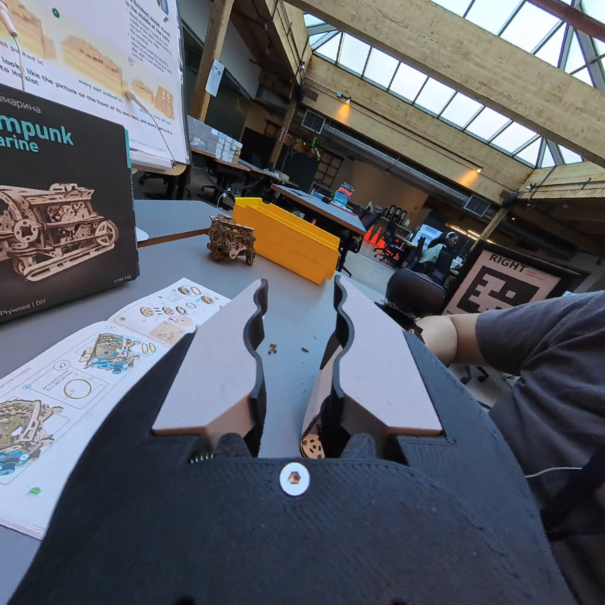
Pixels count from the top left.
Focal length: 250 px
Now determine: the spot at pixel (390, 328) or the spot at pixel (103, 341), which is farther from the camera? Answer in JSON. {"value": "spot at pixel (103, 341)"}
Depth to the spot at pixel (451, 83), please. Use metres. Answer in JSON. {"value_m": 3.514}
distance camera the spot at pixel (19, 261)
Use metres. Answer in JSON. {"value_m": 0.208}
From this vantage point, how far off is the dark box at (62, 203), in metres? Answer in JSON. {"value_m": 0.227}
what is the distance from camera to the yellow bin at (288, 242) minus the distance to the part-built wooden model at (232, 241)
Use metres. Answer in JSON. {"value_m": 0.118}
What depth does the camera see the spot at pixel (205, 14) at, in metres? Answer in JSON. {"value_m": 4.909}
